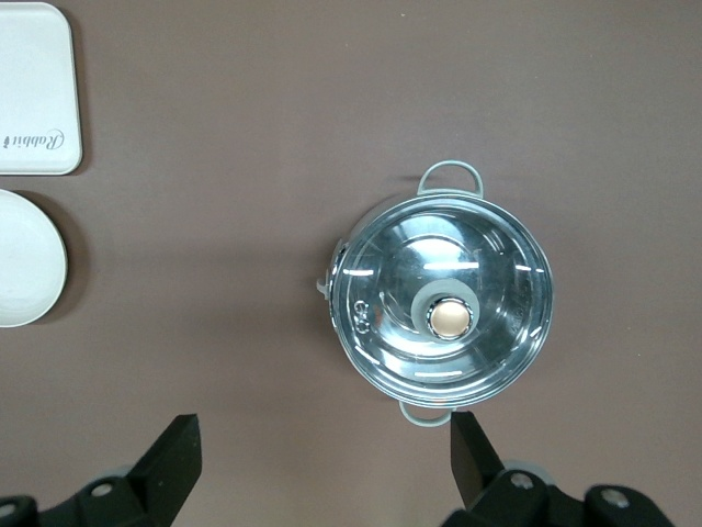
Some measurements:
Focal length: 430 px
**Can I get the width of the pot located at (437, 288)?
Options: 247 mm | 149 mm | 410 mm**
247 mm

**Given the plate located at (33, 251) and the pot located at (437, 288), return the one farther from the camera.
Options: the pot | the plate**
the plate

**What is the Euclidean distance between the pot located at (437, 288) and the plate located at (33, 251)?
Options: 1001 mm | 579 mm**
579 mm

